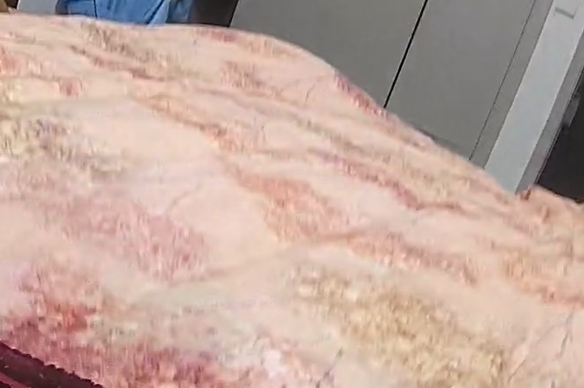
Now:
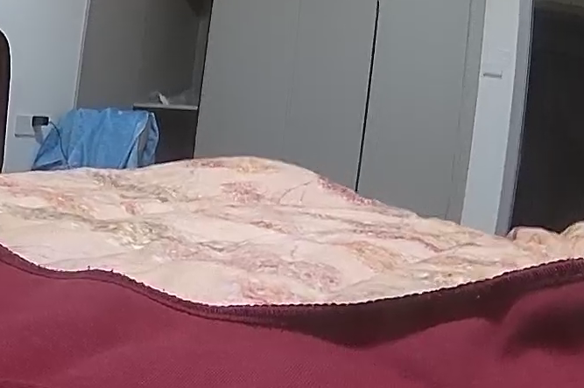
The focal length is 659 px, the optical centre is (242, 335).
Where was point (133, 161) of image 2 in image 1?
[162, 10]
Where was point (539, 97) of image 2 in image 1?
out of view
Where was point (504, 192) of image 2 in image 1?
[544, 135]
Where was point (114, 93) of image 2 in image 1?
out of view
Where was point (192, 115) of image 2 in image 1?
out of view
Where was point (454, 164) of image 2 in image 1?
[500, 92]
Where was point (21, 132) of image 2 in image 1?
out of view
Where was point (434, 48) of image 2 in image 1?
out of view
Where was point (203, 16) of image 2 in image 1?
out of view
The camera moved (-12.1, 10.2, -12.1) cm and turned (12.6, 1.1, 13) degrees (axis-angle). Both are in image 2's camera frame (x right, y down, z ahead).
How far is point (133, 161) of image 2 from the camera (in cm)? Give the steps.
Same point in image 1: (162, 10)
Lens distortion: too large to triangulate
Depth ≈ 275.8 cm
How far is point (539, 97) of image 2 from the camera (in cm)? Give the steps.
Same point in image 1: out of view, so can't triangulate
Depth ≈ 384.5 cm
